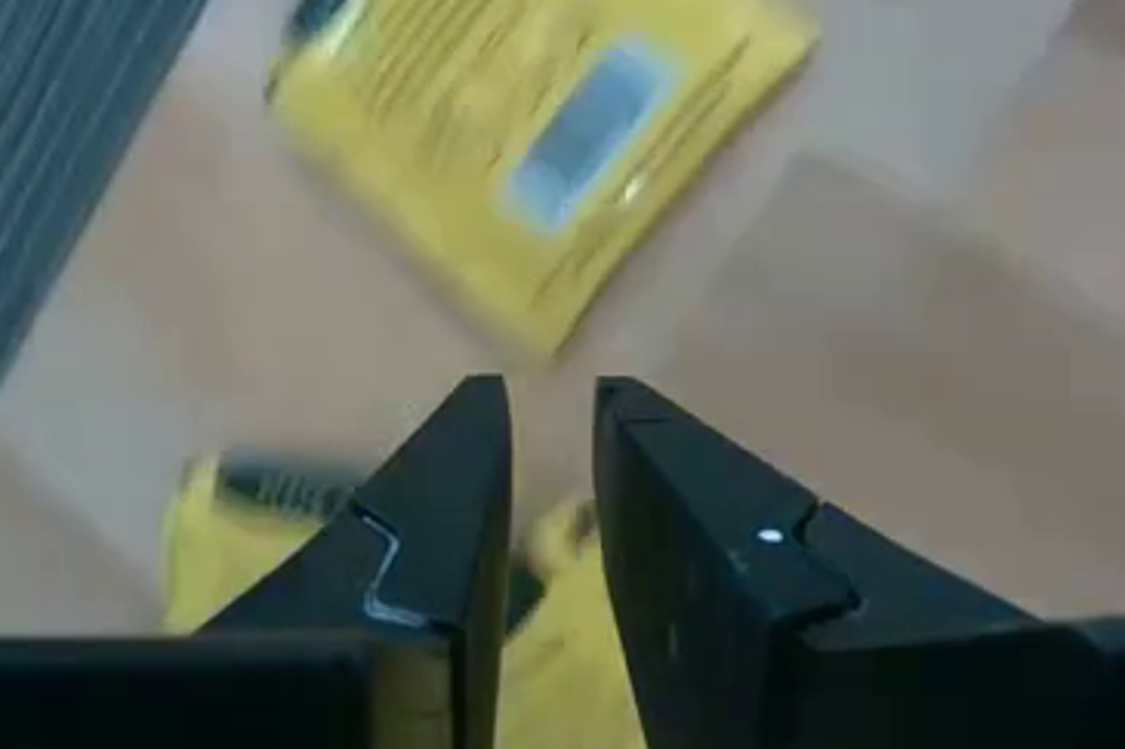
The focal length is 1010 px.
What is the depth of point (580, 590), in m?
0.150
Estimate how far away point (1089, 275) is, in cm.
13.3
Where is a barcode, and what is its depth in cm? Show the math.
Location: (611, 106)
Endpoints: (525, 215), (648, 53)
Apparent size = sqrt((648 - 525)^2 + (215 - 53)^2) = 203 px
Actual size: about 3.1 cm
Depth = focal length * actual size / apparent size = 1010 * 3.1 / 203 = 15.4 cm
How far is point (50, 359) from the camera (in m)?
0.209
